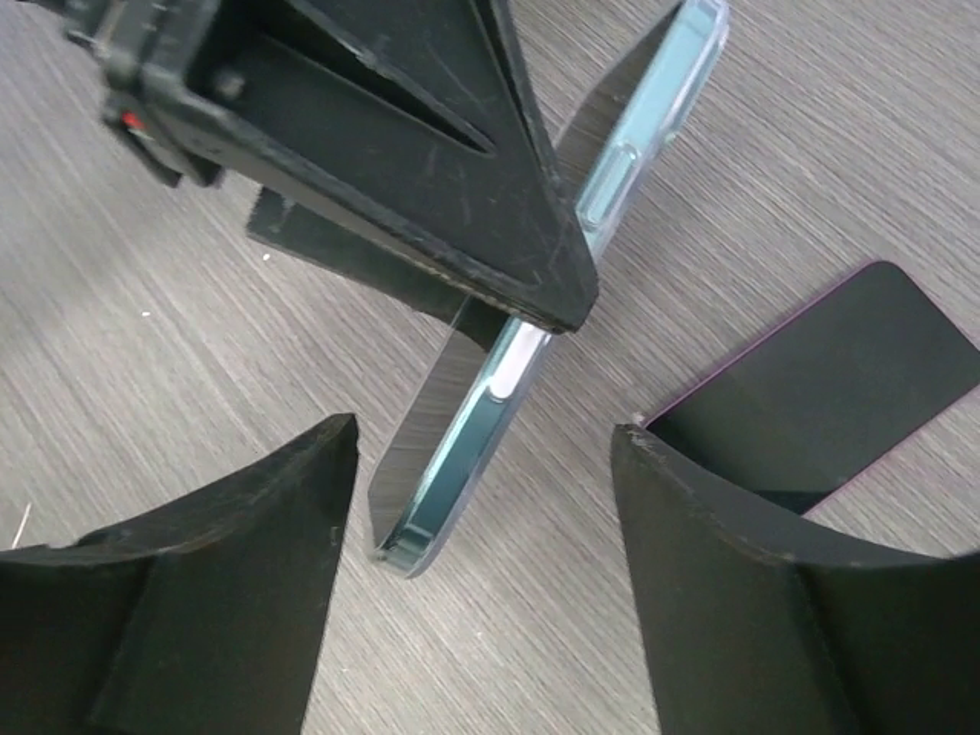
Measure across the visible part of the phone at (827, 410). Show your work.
Actual span ≈ 6.9 cm
Edge pixels: (772, 333), (867, 466)
Span in the image = sqrt((867 - 772)^2 + (466 - 333)^2) = 163 px
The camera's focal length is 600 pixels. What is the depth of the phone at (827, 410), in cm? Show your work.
Distance = focal length * actual span / span in the image = 600 * 6.9 / 163 = 25.4 cm
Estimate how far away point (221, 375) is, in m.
0.308
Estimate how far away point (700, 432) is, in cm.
26.5
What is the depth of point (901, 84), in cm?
29.4
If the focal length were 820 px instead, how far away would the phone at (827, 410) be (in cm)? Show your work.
Distance = focal length * actual span / span in the image = 820 * 6.9 / 163 = 34.7 cm
